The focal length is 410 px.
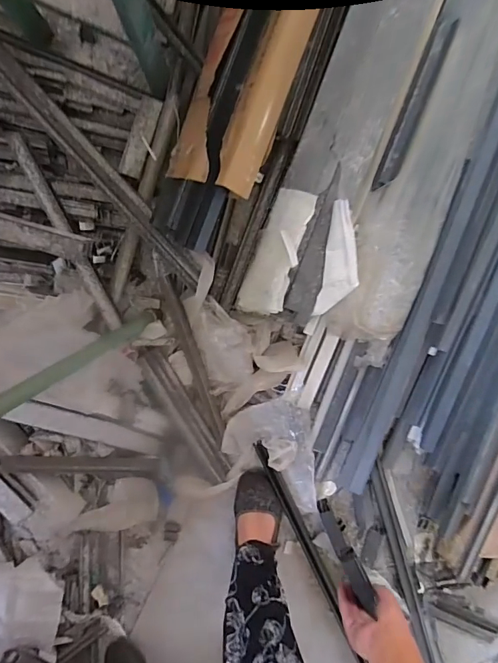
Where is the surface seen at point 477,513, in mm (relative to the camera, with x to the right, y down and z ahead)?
(450, 359, 814)

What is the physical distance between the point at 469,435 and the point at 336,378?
0.915ft

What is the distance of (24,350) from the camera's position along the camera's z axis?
64.3 cm

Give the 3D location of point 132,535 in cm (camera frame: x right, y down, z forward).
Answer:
(-25.1, 43.9, 89.0)

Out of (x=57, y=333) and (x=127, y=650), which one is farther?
(x=127, y=650)

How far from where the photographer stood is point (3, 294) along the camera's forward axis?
0.617 metres

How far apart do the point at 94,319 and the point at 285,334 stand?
372 millimetres

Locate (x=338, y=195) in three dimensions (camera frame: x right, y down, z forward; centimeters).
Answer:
(15.3, -23.5, 71.2)

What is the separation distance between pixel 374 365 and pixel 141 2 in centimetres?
67.6

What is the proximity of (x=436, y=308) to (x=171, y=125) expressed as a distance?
22.42 inches

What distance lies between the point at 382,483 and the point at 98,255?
0.728 meters

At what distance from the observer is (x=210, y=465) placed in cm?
85.0

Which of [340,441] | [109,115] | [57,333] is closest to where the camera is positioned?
[57,333]

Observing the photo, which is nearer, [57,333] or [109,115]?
[57,333]

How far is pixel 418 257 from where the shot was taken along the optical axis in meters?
0.765

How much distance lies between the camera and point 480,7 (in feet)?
2.286

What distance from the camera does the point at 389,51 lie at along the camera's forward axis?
67.7 centimetres

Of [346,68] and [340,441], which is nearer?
[346,68]

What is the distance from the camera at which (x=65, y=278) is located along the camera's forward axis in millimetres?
752

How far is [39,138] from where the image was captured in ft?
2.330

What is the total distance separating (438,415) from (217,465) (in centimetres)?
45.3

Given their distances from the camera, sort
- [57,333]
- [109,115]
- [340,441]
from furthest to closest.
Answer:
[340,441], [109,115], [57,333]

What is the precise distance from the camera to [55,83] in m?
0.705
